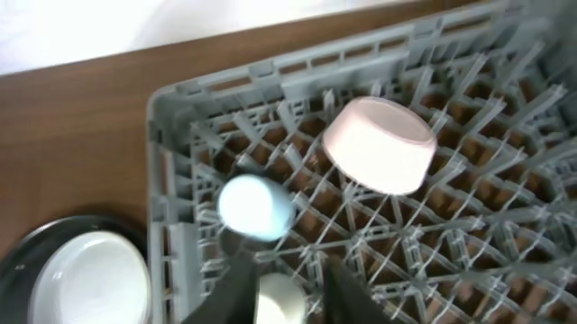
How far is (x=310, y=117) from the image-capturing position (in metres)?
0.407

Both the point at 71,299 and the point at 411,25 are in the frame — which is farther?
the point at 71,299

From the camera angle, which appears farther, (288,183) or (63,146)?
(63,146)

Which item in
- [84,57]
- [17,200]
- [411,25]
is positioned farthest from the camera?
[84,57]

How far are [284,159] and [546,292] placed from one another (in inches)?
12.65

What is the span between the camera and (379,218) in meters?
0.350

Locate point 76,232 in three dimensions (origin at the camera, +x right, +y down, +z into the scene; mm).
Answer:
(-324, 110, 447)

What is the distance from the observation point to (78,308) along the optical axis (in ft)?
1.354

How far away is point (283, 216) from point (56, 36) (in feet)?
1.632

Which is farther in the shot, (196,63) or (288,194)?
(196,63)

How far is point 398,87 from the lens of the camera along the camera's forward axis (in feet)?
1.296

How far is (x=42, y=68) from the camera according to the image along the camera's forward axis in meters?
0.561

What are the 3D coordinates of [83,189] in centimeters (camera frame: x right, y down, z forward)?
(-32.8, 4.6, 47.0)

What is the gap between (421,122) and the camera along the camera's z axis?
310 millimetres

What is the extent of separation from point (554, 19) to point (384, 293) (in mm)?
349

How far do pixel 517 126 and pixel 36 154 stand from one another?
2.397ft

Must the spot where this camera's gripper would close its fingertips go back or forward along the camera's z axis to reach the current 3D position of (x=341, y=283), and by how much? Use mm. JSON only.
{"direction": "back", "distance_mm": 24}

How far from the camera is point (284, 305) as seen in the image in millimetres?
274

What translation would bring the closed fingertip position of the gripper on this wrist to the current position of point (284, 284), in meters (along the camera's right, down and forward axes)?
(-0.001, 0.099, 0.222)

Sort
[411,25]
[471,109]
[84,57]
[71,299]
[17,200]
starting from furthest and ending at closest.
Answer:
[84,57], [17,200], [71,299], [471,109], [411,25]

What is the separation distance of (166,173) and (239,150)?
0.108 metres

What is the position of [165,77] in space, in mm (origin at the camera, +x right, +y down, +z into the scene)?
(-205, -142, 496)

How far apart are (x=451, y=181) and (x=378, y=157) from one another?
12.7cm

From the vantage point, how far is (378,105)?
316 mm

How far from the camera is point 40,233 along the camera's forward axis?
443 millimetres

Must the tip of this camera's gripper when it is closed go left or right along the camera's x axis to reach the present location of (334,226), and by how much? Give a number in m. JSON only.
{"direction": "right", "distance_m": 0.060}

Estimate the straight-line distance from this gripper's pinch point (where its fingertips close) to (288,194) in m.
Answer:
0.264
